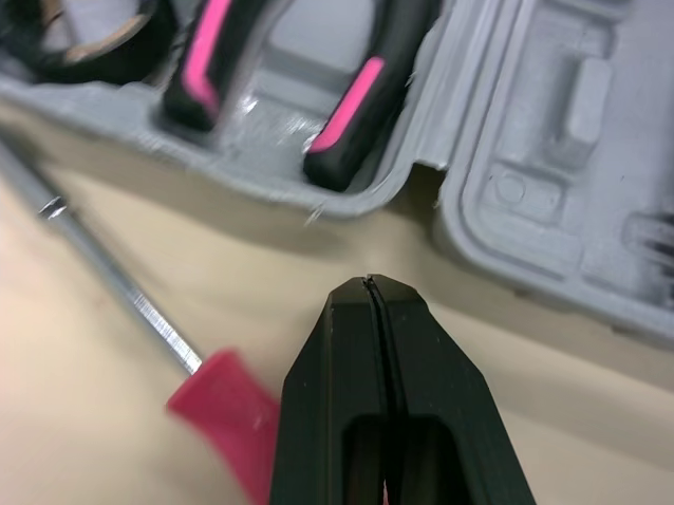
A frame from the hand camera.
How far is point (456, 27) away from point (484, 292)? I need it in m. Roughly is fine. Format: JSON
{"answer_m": 0.07}
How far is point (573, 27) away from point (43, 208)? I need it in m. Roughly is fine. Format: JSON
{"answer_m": 0.15}
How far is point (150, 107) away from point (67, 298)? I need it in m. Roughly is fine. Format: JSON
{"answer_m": 0.06}
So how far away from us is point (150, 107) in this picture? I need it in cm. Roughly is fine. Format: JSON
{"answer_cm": 10}
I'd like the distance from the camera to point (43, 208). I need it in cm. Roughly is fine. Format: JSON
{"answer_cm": 11}
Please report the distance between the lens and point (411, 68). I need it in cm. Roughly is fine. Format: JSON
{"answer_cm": 10}
